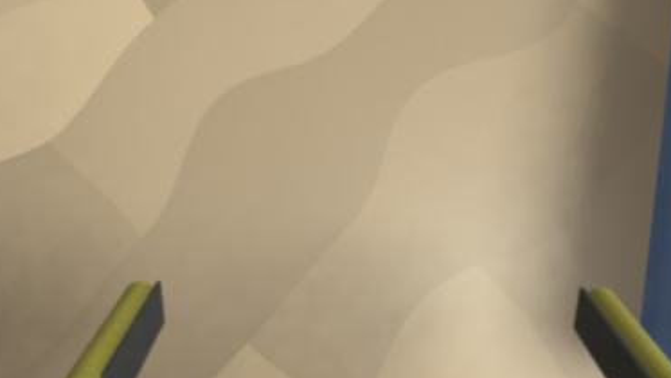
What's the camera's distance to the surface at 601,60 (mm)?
166 mm
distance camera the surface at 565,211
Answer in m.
0.159 m
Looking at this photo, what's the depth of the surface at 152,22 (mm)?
192 mm
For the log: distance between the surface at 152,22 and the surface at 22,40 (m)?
0.050 m
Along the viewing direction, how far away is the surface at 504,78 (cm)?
16.9 cm
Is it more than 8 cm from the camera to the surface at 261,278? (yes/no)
yes
